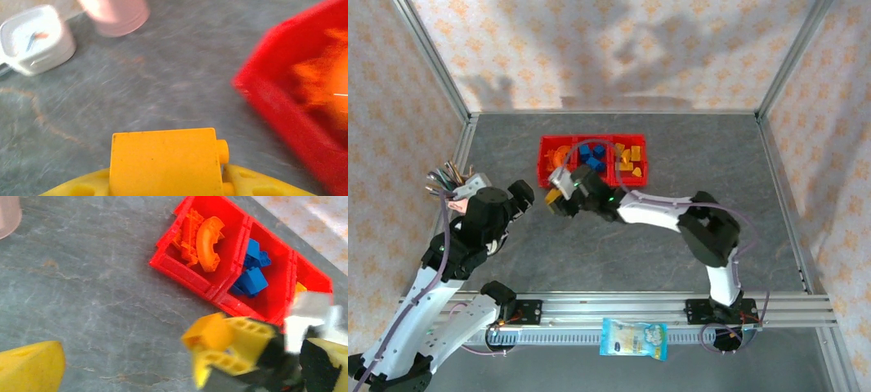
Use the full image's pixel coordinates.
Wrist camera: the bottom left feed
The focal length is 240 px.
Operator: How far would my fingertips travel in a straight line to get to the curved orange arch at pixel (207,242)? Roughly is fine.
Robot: 32 cm.
